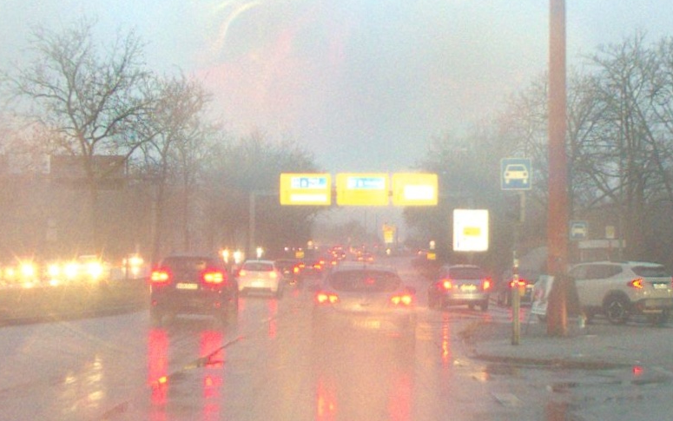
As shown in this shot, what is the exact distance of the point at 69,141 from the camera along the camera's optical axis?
186 feet

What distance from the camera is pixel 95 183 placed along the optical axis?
60.0 m

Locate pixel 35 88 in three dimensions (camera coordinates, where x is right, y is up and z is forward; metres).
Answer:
(-12.72, 4.90, 59.84)

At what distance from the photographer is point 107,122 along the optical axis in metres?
59.0

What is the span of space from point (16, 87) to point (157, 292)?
29738 mm

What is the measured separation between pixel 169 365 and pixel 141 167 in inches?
1533

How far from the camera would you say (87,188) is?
60.6m

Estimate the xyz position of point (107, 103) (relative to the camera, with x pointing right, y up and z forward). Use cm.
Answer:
(-928, 411, 5723)

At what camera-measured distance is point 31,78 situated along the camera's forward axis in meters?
59.3

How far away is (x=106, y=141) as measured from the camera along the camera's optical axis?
60.2 metres

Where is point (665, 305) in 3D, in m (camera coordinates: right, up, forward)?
(8.53, -2.34, 36.06)

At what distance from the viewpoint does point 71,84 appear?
59473mm

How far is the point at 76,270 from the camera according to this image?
7736 centimetres

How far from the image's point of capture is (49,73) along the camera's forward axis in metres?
59.3
